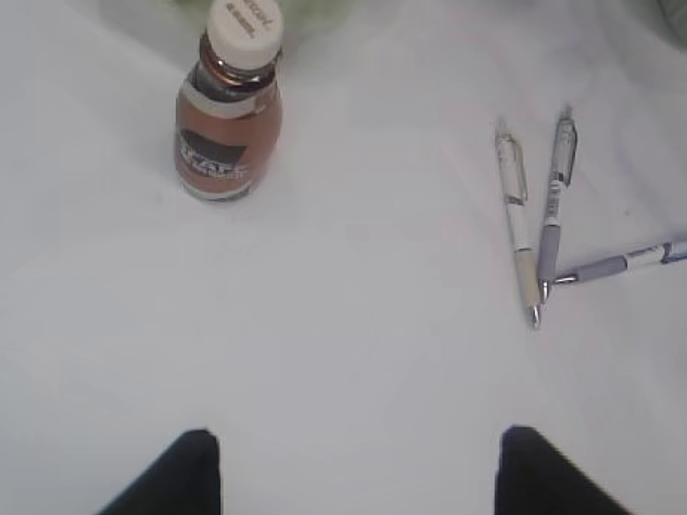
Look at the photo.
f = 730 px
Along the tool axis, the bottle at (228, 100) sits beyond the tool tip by 258 millimetres.
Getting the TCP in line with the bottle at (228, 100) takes 60 millimetres left and 31 millimetres up.
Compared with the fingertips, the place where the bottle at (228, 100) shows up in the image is higher.
